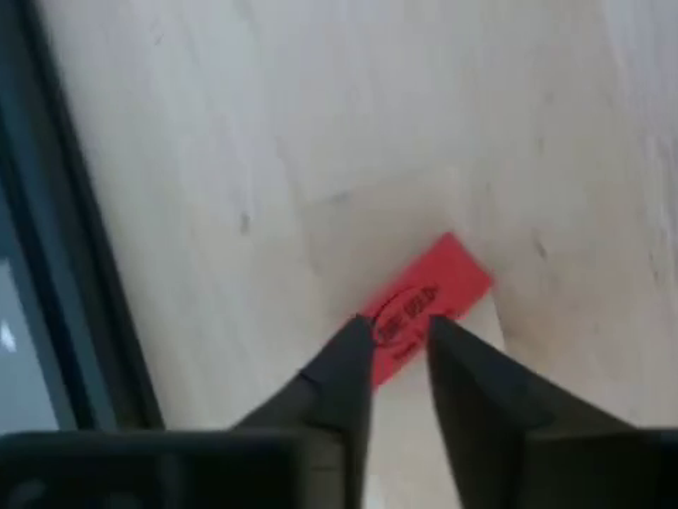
Which has more distance from the camera: the point at (509, 485) or the point at (634, 180)?
Answer:
point at (634, 180)
From the camera's point of view, how much farther is the point at (48, 345) than the point at (297, 403), in centimetres?
Answer:
7.0
From where this photo was taken, how far away is the flat red eraser at (420, 306), in centimetres?
Answer:
12.4
What is the Euclidean distance between the flat red eraser at (420, 306) and the point at (48, 345), in centimetres?
Answer:
10.7
